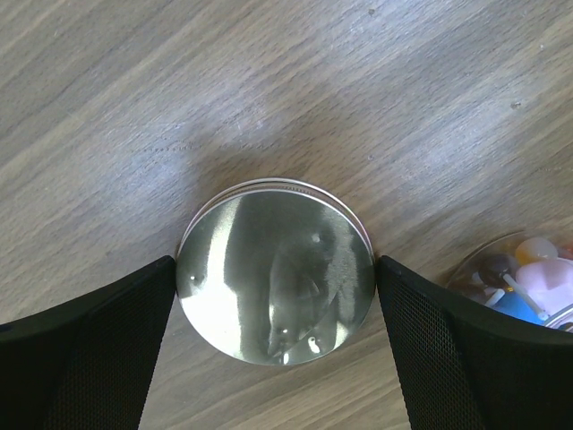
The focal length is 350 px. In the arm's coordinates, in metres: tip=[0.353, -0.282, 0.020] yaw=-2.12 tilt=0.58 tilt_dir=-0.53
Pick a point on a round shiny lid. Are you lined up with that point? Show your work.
Round shiny lid: pixel (276, 270)
Where the gripper would land: (273, 263)
Error right in the picture ≈ 0.001 m
Error up in the picture ≈ 0.002 m
Picture right, in the arm's axes = (cos(yaw), sin(yaw)) = (cos(-2.12), sin(-2.12)) = (-0.522, -0.853)
Picture up, in the arm's axes = (-sin(yaw), cos(yaw)) = (0.853, -0.522)
Move = error right * picture right + error up * picture up = 0.001 * (-0.522, -0.853) + 0.002 * (0.853, -0.522) = (0.001, -0.002) m
New position = tip + move = (0.353, -0.282) + (0.001, -0.002) = (0.354, -0.284) m
Length of the move = sqrt(0.001^2 + (-0.002)^2) = 0.002 m
Lined up (within 0.02 m)? 0.002 < 0.02, so yes
